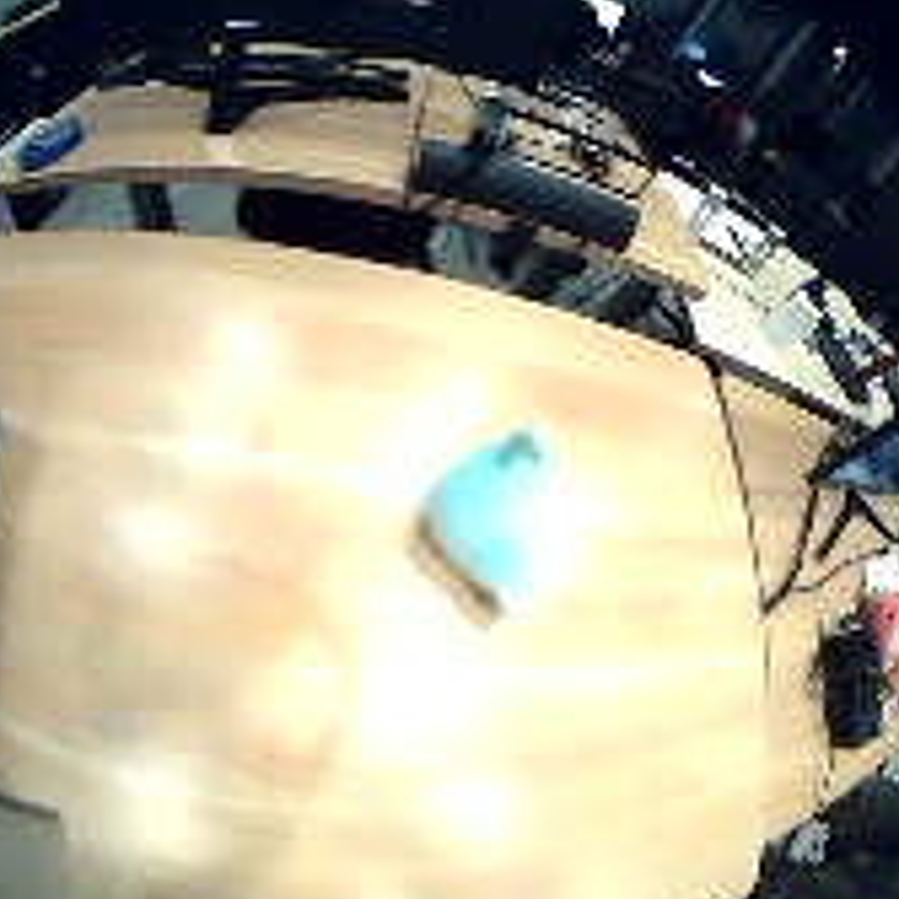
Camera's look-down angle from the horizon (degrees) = 62
